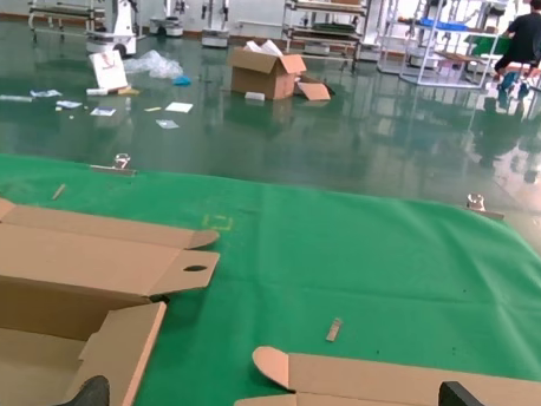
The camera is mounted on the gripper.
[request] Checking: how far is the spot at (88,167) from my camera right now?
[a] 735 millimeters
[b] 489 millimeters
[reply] [a] 735 millimeters
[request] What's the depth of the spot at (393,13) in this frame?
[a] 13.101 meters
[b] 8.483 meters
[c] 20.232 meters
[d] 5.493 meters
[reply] [d] 5.493 meters
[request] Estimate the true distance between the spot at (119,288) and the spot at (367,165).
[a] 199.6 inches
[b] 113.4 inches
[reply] [b] 113.4 inches
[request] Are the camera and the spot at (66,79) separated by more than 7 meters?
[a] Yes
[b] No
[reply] [b] No
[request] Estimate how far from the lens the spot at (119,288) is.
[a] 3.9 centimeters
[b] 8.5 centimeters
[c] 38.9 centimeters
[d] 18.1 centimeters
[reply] [c] 38.9 centimeters
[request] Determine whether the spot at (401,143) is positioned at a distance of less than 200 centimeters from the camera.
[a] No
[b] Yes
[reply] [a] No
